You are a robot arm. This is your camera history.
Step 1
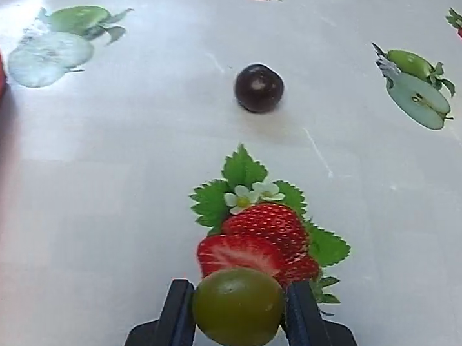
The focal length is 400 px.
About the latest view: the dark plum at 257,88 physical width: 2.9 cm
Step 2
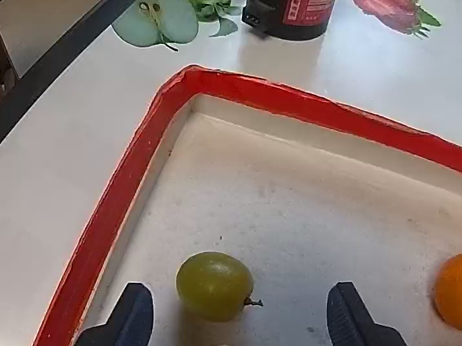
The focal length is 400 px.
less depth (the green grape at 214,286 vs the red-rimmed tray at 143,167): The green grape
